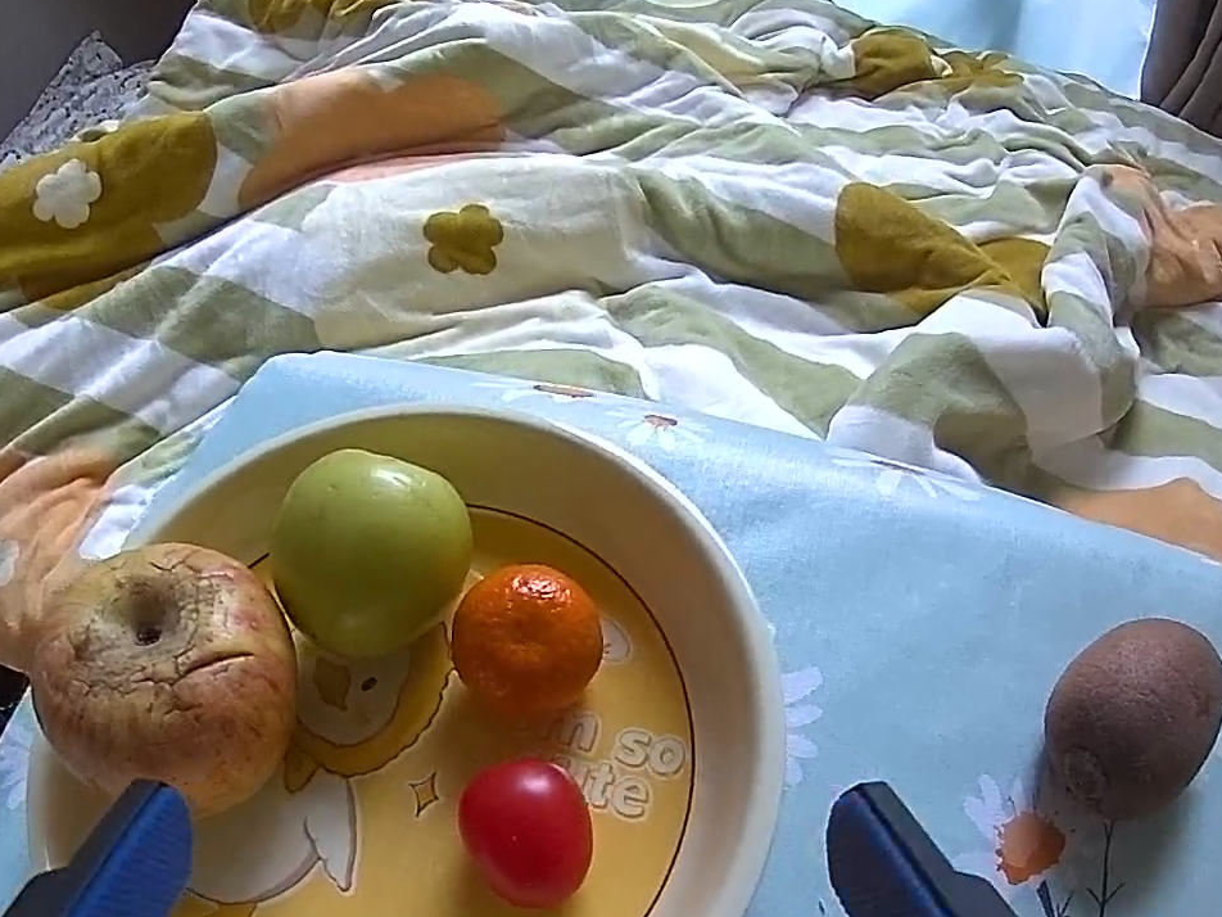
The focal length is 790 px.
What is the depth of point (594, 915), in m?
0.176
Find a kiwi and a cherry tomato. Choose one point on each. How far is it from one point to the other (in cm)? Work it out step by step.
Kiwi: at (1131, 724), depth ≈ 14.7 cm
Cherry tomato: at (525, 822), depth ≈ 16.8 cm
Difference across the image ≈ 15.2 cm
Depth difference = 16.8 - 14.7 = 2.1 cm
Straight-line distance = sqrt(difference across the image^2 + depth difference^2) = sqrt(15.2^2 + 2.1^2) = 15.3 cm
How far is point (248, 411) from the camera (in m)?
0.306
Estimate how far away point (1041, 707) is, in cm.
18.6
